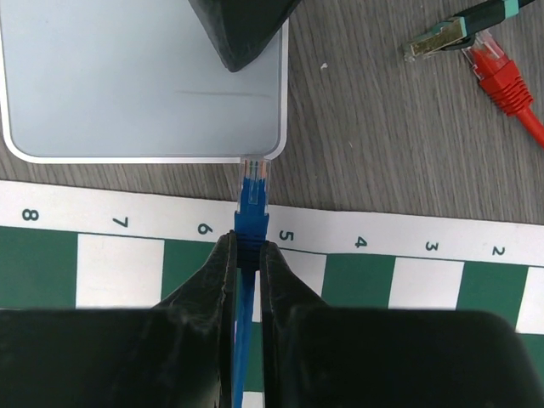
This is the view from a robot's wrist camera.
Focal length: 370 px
Prompt: Say the depth of the point at (494, 123).
Response: Around 17.9 cm.

Prompt: camera to the point at (517, 215) distance pls
Response: The camera is 18.9 cm from the point at (517, 215).

Prompt: Ranking the point at (303, 240) and the point at (539, 350) by distance from the camera, which comes out farther?
Response: I think the point at (539, 350).

Prompt: Tell me by how much the point at (337, 196) is farther from the camera than the point at (302, 303).
Response: Close to 8.9 cm.

